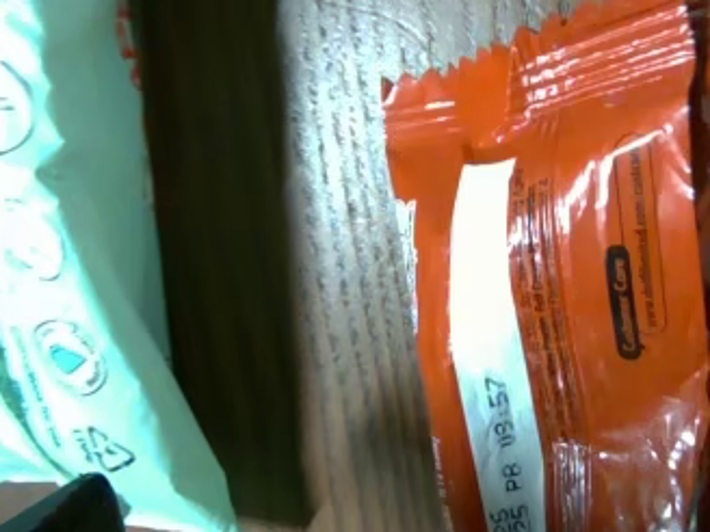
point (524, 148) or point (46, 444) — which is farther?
point (46, 444)

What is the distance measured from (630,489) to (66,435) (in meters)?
0.088

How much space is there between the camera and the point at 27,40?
9.5 cm

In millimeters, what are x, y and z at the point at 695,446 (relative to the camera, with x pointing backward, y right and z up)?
(-73, 37, -20)

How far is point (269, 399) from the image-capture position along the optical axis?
5.03 inches

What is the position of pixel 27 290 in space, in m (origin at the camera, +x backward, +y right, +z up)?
(-0.106, -0.047, -0.004)

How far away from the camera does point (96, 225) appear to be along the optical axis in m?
0.105

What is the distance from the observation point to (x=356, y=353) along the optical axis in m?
0.118

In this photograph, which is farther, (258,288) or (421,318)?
(258,288)

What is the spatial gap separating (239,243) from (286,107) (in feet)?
0.083

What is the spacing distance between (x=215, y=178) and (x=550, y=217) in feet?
0.218

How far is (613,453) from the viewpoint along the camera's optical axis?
0.078 m

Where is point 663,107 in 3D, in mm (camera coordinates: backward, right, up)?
(-69, 32, 16)

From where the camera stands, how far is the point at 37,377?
0.115 m

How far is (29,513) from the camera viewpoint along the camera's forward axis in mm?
87

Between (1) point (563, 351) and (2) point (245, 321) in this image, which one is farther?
(2) point (245, 321)

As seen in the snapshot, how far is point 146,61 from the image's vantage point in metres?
0.126

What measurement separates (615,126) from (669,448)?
36 mm

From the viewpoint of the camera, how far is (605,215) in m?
0.073

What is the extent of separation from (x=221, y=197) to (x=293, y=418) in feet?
0.133

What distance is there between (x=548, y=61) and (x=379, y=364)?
58 millimetres
